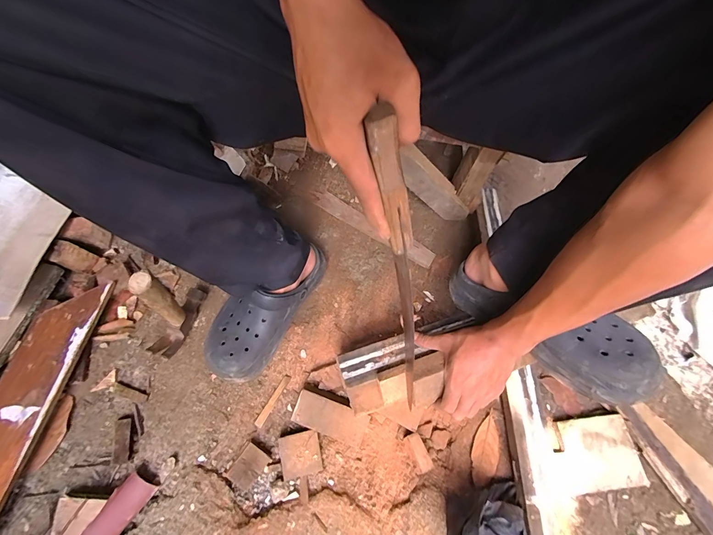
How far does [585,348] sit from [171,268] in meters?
0.679

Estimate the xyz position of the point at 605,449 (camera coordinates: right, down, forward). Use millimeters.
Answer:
(401, 294, 528)

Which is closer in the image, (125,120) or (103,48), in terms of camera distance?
(103,48)

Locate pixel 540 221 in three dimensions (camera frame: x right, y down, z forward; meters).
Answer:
(0.213, -0.053, 0.379)

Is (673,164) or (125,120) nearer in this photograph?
(673,164)

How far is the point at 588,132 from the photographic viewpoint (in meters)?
0.311

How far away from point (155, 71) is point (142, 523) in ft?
1.891

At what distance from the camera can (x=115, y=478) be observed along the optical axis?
506 mm

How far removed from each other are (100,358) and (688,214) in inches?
29.51

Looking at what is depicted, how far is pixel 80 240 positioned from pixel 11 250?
0.089 m

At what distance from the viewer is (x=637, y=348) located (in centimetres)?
37.3

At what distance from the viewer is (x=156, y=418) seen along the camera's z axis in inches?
20.40

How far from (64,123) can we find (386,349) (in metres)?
0.426

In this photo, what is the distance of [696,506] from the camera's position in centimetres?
49.6

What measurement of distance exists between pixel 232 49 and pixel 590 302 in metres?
0.382

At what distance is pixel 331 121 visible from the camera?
20.6cm

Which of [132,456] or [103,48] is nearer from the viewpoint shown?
[103,48]

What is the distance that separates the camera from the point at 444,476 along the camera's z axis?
520mm

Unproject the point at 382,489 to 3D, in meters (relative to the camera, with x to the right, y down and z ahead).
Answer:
(0.040, 0.347, 0.511)

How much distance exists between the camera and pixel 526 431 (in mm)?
518

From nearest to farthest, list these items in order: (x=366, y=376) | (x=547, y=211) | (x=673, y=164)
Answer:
(x=673, y=164) → (x=547, y=211) → (x=366, y=376)

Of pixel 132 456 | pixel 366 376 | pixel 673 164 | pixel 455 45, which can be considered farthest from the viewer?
pixel 132 456

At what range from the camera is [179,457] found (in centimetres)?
49.8
